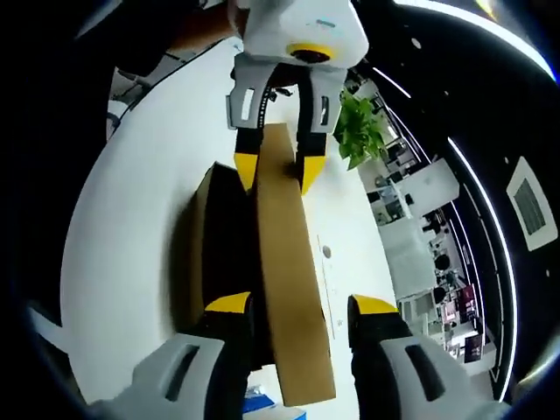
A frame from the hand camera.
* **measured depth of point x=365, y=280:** 66.0 cm
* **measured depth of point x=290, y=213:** 14.3 cm
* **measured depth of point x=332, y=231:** 64.4 cm
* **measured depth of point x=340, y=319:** 44.8 cm
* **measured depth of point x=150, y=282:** 19.1 cm
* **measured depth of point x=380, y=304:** 8.6 cm
